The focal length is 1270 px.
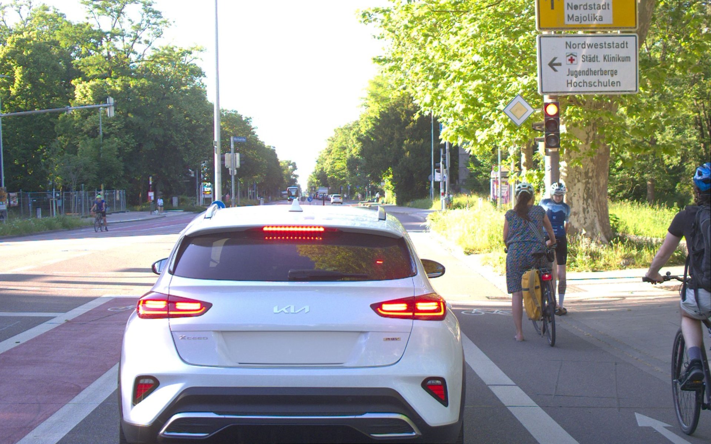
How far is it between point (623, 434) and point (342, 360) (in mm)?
3109

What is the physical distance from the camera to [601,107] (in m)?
25.7

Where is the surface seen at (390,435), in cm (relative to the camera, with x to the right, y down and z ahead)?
(18, 104, 607)

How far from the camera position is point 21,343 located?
1326 cm

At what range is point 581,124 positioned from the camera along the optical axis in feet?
84.3

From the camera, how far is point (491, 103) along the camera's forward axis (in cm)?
2420

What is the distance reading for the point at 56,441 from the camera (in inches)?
314

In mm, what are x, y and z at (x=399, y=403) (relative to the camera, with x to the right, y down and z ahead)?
(227, 903, 6200)

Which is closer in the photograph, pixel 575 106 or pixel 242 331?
pixel 242 331

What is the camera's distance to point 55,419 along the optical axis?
8.83 meters

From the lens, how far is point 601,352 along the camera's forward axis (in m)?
13.0

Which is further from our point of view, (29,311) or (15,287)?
(15,287)

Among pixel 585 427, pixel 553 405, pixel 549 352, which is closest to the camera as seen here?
pixel 585 427

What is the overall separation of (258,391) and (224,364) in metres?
0.22

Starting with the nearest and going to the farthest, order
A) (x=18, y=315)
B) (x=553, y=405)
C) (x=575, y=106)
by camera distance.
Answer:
(x=553, y=405) < (x=18, y=315) < (x=575, y=106)

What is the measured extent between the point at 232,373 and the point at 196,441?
1.20 feet

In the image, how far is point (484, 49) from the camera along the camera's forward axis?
2345cm

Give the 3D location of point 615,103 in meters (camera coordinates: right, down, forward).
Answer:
(5.29, -2.29, 25.61)

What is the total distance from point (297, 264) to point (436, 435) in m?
1.05

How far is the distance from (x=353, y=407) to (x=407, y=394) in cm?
28

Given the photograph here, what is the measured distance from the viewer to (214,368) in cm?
614

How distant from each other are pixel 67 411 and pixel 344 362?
3.67 m

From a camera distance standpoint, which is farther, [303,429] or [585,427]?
[585,427]
